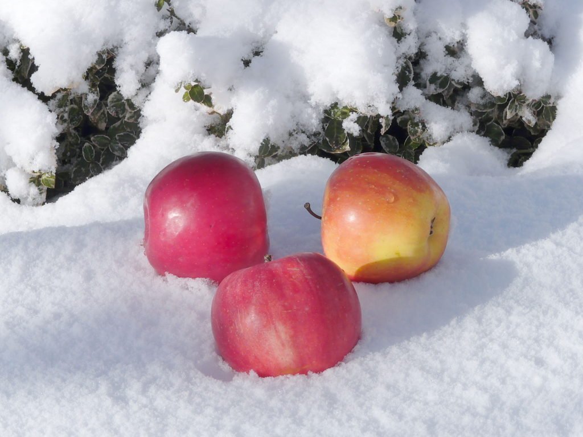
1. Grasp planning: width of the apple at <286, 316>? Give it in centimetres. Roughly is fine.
8 cm
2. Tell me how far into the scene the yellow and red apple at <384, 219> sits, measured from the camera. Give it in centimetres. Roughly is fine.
54 cm
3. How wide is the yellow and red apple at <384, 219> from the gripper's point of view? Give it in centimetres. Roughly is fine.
8 cm
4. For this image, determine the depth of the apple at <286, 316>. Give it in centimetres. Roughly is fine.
50 cm
